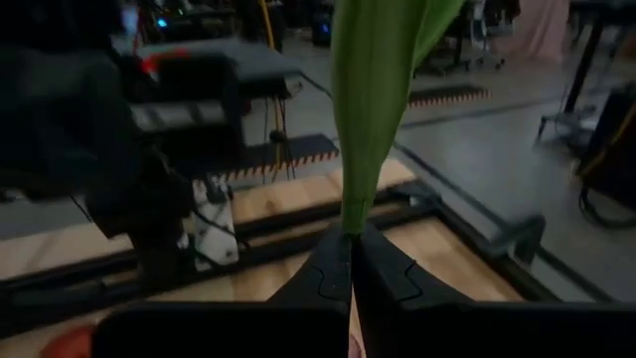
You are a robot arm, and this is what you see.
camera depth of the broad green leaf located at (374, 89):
8.7 centimetres
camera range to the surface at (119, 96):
15.3 centimetres
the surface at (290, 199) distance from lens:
51.8 centimetres
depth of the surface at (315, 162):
227.0 centimetres
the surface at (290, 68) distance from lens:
68.7 centimetres
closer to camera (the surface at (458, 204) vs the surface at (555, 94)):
the surface at (458, 204)
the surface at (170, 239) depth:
35.9 centimetres
